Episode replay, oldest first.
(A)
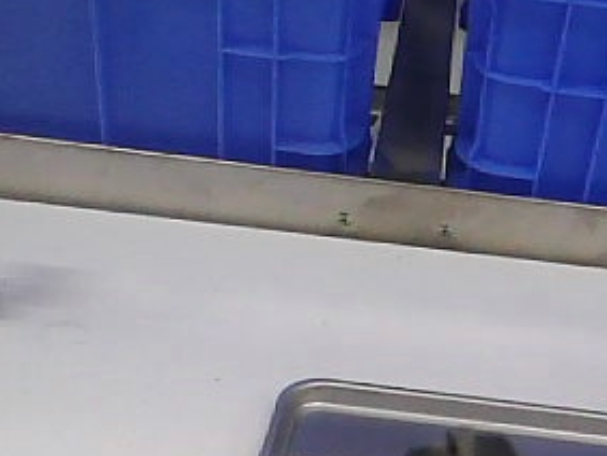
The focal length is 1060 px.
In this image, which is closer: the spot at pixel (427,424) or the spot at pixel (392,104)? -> the spot at pixel (427,424)
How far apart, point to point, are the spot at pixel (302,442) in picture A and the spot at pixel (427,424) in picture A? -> about 5.3 cm
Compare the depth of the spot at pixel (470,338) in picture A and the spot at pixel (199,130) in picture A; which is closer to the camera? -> the spot at pixel (470,338) in picture A
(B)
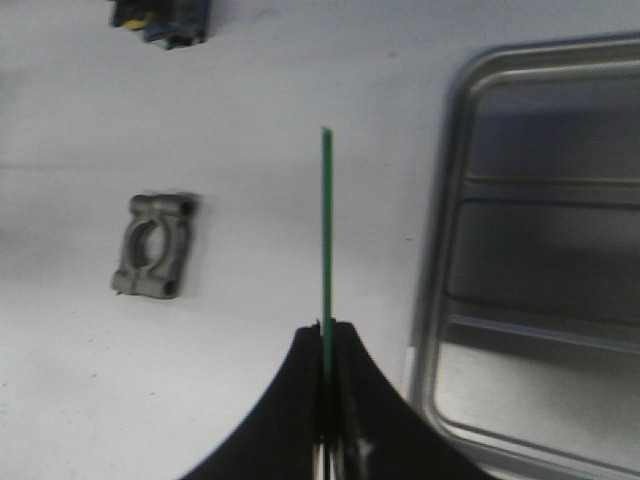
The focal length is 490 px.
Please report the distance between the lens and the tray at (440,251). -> about 18.8 cm
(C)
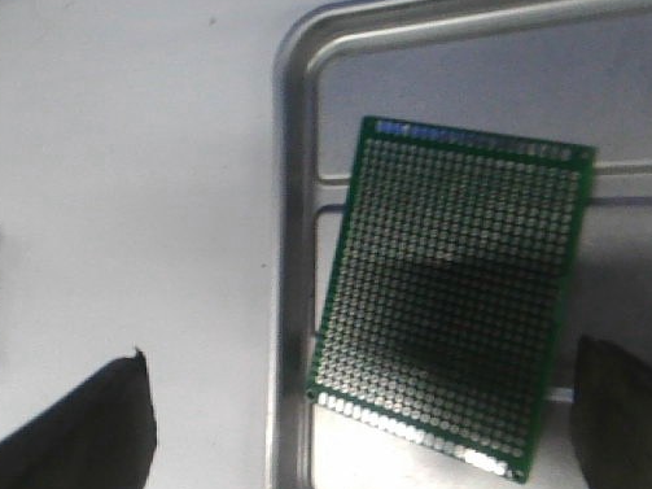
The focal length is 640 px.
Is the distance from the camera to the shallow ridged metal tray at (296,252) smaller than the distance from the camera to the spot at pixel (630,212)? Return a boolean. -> false
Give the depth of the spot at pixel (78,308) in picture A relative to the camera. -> about 51.2 cm
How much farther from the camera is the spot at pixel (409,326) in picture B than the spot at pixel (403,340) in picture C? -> 3.0 cm
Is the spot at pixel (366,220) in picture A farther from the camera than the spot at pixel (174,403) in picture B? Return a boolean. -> true
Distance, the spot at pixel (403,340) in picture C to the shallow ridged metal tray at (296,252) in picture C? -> about 3.9 cm
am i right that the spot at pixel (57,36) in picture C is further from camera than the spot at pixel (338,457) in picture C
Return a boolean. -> true
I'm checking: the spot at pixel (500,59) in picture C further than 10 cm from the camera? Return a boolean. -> true
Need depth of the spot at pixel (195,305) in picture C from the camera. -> about 20.1 cm
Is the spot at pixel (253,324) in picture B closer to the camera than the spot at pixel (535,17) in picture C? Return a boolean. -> false
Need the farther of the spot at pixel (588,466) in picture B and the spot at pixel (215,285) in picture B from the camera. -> the spot at pixel (215,285) in picture B
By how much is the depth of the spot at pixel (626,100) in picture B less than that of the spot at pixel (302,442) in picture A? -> 26.0 cm
